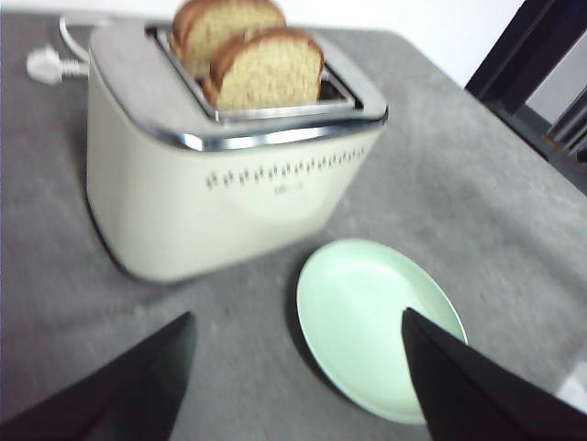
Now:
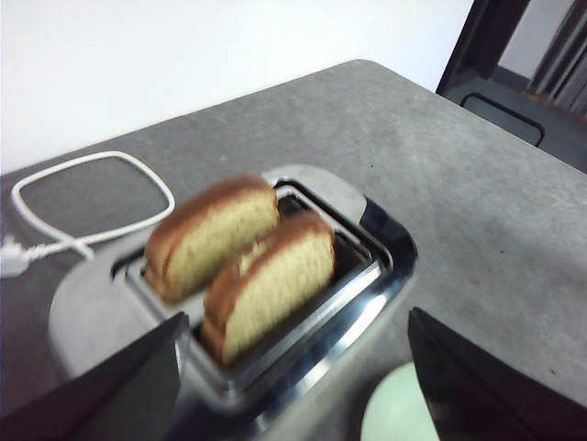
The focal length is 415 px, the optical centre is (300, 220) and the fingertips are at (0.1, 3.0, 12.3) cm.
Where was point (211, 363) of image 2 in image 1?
[206, 100]
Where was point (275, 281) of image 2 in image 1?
[268, 67]
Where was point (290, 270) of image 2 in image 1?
[282, 66]
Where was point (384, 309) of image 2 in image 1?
[349, 134]
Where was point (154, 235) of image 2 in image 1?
[184, 5]
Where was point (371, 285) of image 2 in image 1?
[344, 111]
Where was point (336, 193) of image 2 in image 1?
[335, 57]
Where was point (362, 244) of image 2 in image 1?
[345, 94]
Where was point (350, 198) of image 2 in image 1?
[347, 64]
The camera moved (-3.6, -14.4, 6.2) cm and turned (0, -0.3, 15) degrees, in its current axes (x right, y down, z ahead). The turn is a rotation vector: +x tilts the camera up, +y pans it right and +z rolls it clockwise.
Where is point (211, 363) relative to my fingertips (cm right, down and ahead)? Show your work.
Match in image 1: (206, 100)
Lens distortion: small
Without the rotation = (206, 100) rotated by (0, 0.3, -15) degrees = (180, 128)
Shift in y = 128 - 363 = -235 px
Pixels from centre = 128 - 220 = -92 px
Depth = (focal length * move down - pixels from centre * move ahead) / shift = (415 * (-14.4) - (-92) * 6.2) / (-235) = (-5976 - (-570.4)) / (-235) = -5405.6 / (-235) = 23.0 cm
Right of the camera = (x - centre x) * depth / focal length = (211 - 300) * 23.0 / 415 = -4.9 cm
Down from the camera = (y - centre y) * depth / focal length = (363 - 220) * 23.0 / 415 = 7.9 cm
From the fingertips = (right, down, depth) - fingertips = (-4.9, 7.9, 23.0) - (0.1, 3.0, 12.3) = (-5.0, 4.9, 10.7) cm
Between the fingers? no
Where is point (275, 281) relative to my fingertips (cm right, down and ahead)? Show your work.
Match in image 1: (268, 67)
Lens distortion: small
Without the rotation = (268, 67) rotated by (0, 0.3, -15) degrees = (232, 80)
Shift in y = 80 - 281 = -201 px
Pixels from centre = 80 - 220 = -140 px
Depth = (focal length * move down - pixels from centre * move ahead) / shift = (415 * (-14.4) - (-140) * 6.2) / (-201) = (-5976 - (-868)) / (-201) = -5108 / (-201) = 25.4 cm
Right of the camera = (x - centre x) * depth / focal length = (275 - 300) * 25.4 / 415 = -1.5 cm
Down from the camera = (y - centre y) * depth / focal length = (281 - 220) * 25.4 / 415 = 3.7 cm
From the fingertips = (right, down, depth) - fingertips = (-1.5, 3.7, 25.4) - (0.1, 3.0, 12.3) = (-1.6, 0.7, 13.1) cm
Between the fingers? no
